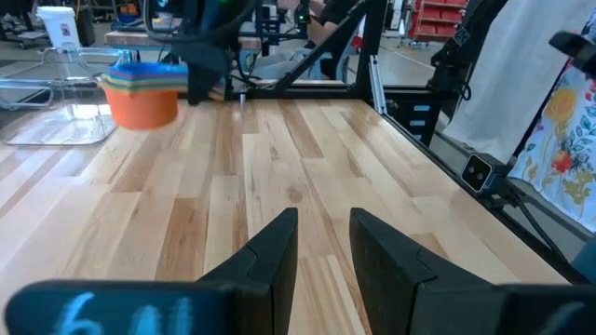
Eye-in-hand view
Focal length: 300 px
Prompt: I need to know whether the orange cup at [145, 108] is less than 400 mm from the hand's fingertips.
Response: yep

